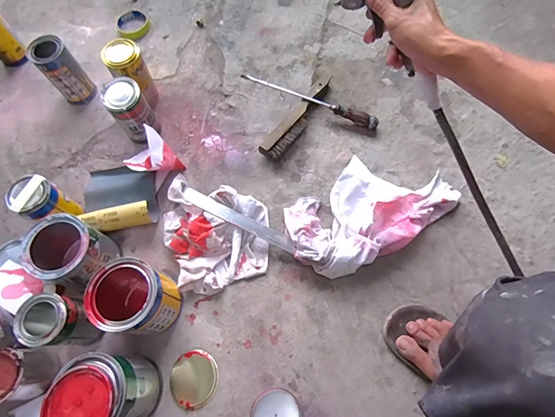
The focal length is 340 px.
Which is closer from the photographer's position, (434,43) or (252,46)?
(434,43)

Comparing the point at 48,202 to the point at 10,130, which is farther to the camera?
the point at 10,130

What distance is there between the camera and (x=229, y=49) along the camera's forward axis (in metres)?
0.816

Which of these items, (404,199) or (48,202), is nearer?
(48,202)

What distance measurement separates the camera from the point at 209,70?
79.3 centimetres

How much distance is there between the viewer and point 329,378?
54.7 centimetres

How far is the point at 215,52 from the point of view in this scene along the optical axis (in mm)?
813

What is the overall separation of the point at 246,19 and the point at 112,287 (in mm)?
705

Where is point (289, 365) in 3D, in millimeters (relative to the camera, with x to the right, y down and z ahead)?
(19, 256, 550)

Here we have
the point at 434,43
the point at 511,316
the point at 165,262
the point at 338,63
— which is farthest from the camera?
the point at 338,63

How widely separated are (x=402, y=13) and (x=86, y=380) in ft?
2.053

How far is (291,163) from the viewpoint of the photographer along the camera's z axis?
0.706m

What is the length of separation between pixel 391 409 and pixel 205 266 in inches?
15.10

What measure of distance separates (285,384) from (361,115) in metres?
0.538

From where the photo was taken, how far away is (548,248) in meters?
0.649

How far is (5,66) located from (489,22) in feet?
3.917

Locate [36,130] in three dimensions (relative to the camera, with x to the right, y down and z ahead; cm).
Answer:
(-52.7, -17.2, 73.9)

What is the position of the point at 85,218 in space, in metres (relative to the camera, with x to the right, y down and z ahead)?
(-0.349, 0.019, 0.612)

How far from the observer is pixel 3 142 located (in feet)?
2.388

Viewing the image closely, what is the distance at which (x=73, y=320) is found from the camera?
50.0 centimetres

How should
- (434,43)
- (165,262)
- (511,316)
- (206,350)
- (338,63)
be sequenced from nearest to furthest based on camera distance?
(511,316) < (434,43) < (206,350) < (165,262) < (338,63)

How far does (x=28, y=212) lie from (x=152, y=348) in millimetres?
299

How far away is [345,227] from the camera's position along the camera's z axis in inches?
24.63
